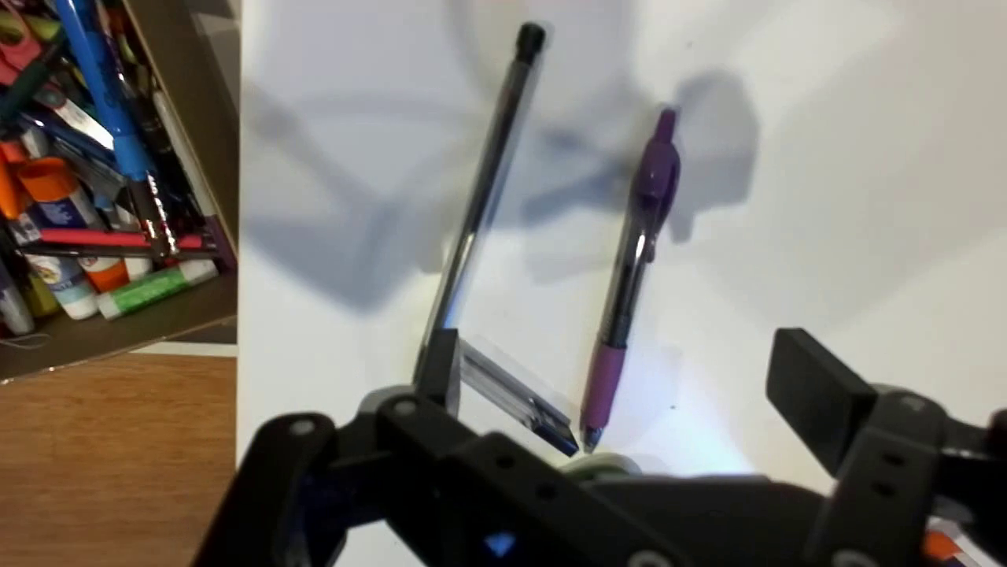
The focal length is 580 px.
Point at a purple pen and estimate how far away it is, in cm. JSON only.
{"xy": [655, 178], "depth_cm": 19.5}
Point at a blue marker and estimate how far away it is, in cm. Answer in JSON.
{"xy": [102, 95], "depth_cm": 35.3}
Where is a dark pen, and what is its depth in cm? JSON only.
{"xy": [488, 174], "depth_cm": 18.9}
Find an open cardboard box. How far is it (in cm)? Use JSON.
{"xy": [187, 79], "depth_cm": 36.3}
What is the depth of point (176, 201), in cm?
40.2
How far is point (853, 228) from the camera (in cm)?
22.9
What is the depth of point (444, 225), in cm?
19.6
